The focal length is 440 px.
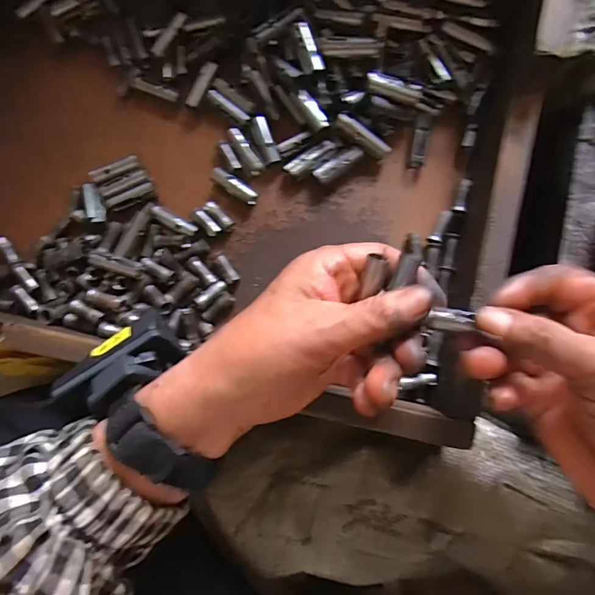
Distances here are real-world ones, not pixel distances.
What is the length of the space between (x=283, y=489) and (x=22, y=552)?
0.163m

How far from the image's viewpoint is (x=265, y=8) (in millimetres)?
314

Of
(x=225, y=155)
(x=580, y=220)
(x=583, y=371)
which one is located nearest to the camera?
(x=583, y=371)

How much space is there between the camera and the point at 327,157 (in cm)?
32.3

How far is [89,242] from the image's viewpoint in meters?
0.316

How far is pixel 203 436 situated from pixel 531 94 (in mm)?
271

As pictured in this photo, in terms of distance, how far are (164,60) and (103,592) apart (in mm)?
354

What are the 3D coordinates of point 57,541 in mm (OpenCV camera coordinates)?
(-111, 113, 204)

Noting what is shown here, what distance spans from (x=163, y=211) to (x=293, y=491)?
22.3 cm

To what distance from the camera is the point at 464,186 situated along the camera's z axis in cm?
31.6

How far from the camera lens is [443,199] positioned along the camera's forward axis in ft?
1.069

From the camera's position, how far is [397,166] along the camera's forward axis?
1.079ft

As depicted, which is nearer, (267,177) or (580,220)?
(580,220)

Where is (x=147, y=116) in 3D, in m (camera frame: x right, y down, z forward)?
(-0.118, -0.143, 0.346)

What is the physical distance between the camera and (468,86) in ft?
1.015

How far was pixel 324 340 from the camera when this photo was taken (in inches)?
7.93

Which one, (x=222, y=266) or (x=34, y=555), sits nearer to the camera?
(x=34, y=555)

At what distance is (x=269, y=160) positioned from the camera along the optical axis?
12.89 inches

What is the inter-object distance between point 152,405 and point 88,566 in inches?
3.28

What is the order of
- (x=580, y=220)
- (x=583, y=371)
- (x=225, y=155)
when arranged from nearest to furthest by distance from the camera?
(x=583, y=371), (x=580, y=220), (x=225, y=155)

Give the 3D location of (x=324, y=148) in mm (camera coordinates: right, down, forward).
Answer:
(19, -110, 323)

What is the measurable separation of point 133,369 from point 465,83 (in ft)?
0.946

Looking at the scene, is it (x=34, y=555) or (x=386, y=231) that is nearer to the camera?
(x=34, y=555)
